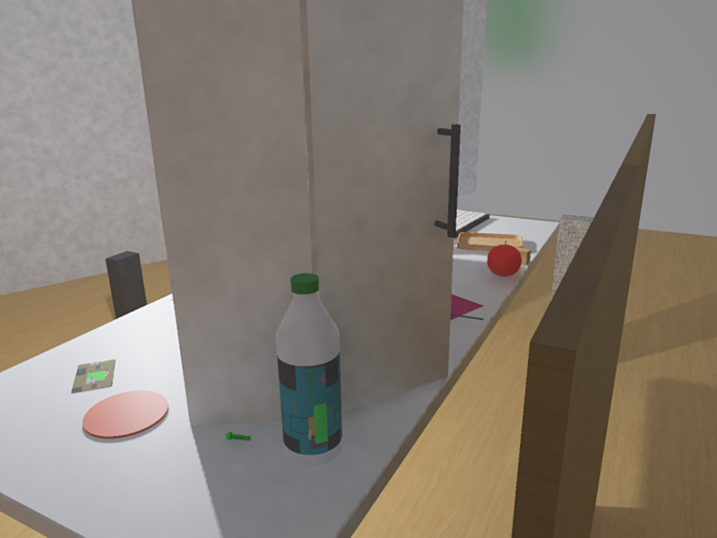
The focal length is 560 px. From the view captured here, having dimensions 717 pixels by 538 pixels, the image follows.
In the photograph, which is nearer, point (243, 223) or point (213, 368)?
point (243, 223)

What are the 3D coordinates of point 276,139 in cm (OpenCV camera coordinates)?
(-8.8, -13.8, 59.9)

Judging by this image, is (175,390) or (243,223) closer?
(243,223)

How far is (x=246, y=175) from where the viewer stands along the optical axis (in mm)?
609

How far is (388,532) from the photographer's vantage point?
1759 millimetres

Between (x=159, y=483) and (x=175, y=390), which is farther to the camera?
(x=175, y=390)

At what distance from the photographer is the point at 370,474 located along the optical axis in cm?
61.8

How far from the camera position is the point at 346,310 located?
26.80 inches

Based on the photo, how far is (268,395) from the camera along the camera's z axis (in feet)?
2.303

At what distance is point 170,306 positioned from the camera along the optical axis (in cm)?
107.6

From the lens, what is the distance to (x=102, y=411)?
73.7 centimetres

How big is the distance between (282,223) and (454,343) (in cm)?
40.7

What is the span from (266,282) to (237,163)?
0.459 feet

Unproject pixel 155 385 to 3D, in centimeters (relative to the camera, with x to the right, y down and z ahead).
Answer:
(-29.1, 16.6, 80.4)

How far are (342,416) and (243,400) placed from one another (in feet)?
0.421

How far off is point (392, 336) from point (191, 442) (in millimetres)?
279

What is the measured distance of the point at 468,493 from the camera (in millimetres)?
1913

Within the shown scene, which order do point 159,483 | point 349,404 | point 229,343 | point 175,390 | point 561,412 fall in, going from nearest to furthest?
point 561,412
point 159,483
point 229,343
point 349,404
point 175,390

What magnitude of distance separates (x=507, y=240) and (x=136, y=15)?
1.084 metres

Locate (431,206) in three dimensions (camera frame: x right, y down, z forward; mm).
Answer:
(91, -78, 702)

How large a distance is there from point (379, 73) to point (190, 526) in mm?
507

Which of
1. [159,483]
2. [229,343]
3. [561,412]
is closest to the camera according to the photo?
[561,412]

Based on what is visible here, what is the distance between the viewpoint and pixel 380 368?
28.93 inches
